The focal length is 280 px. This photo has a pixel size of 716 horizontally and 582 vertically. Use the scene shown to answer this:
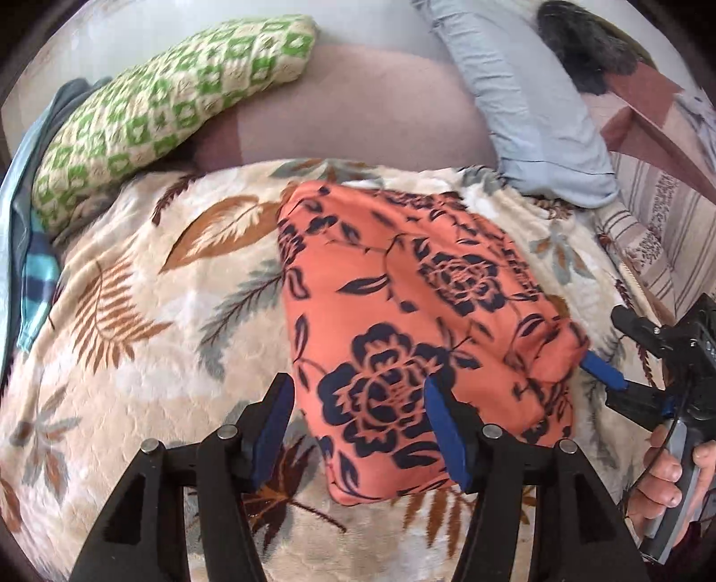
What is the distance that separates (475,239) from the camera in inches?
9.78

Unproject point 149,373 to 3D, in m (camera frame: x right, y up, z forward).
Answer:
(-0.183, -0.057, 0.186)

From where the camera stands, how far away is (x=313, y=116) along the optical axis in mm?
344

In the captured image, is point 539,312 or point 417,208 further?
point 417,208

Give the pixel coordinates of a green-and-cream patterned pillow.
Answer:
(170,103)

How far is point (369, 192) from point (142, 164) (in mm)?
340

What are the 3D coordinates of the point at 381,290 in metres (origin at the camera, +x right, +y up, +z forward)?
(0.017, 0.012, 0.186)

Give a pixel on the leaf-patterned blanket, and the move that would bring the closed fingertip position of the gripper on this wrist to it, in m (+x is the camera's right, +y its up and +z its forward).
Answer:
(134, 314), offset (-0.229, 0.029, 0.084)

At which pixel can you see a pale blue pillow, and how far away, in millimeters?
(537,126), 284 millimeters

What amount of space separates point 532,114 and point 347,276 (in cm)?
40.2

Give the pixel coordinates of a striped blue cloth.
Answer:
[36,278]

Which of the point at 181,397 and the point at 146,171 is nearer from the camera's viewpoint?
the point at 181,397

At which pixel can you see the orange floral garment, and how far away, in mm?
(403,314), 176 mm

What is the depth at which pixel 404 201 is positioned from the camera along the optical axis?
27.0cm

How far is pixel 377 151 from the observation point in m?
0.401

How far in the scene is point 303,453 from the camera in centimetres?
17.2

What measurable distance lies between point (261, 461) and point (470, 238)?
0.838 ft

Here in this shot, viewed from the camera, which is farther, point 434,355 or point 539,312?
point 539,312

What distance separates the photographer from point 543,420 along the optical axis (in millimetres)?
168

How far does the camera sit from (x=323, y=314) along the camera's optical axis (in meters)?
0.178

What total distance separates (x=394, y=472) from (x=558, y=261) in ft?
1.248

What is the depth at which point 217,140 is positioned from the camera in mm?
336
